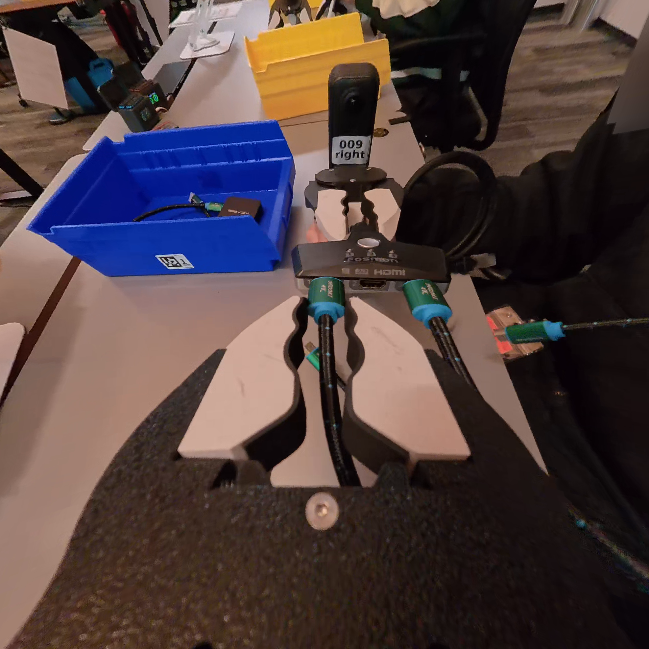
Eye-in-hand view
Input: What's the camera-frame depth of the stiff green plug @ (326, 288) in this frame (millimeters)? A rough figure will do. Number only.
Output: 144
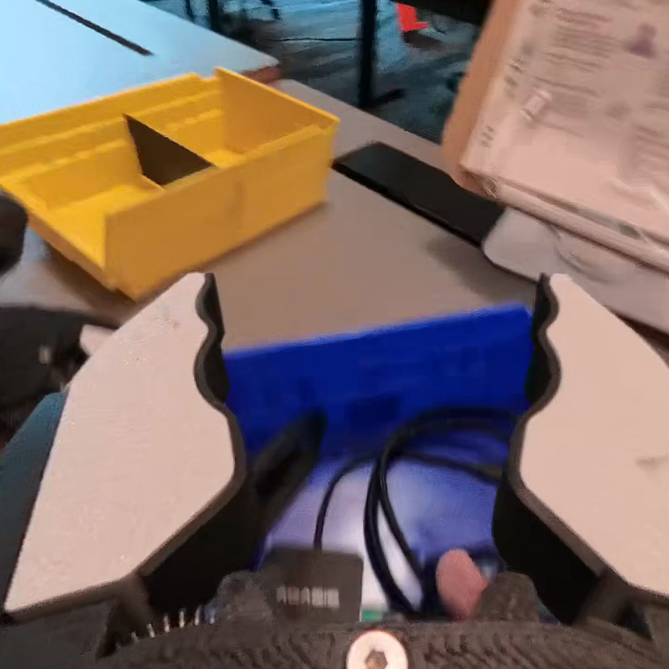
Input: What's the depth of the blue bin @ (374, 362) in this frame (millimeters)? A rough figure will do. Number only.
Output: 347
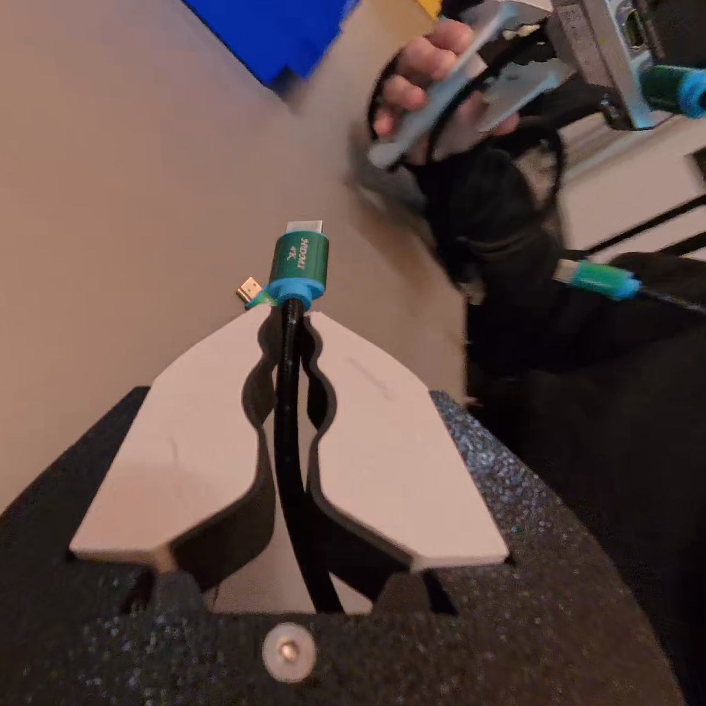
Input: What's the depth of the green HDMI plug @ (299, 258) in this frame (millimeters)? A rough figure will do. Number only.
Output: 147
